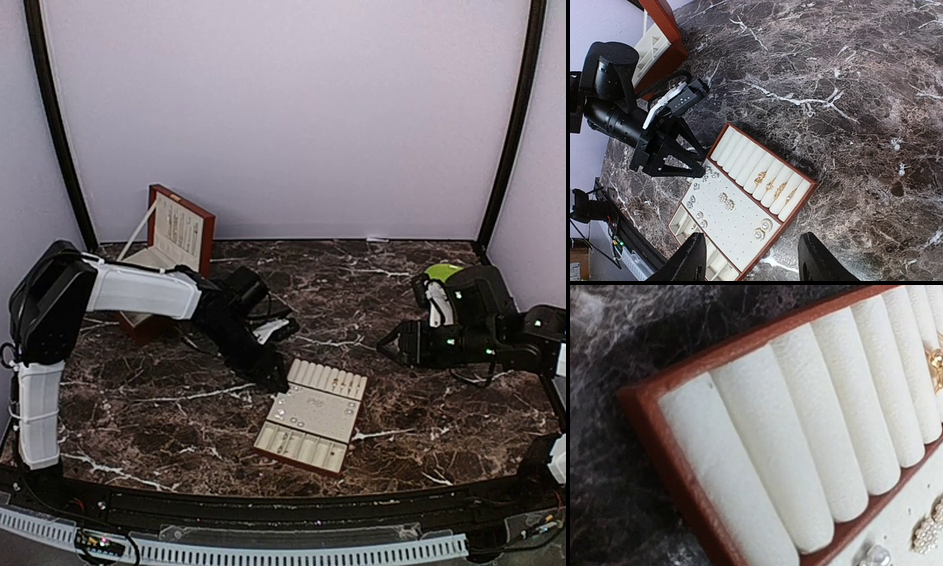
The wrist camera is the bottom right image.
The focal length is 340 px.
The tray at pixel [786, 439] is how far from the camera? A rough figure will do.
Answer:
3 in.
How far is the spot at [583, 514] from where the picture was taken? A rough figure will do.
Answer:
3 in.
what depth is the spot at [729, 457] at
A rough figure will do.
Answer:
3 in.
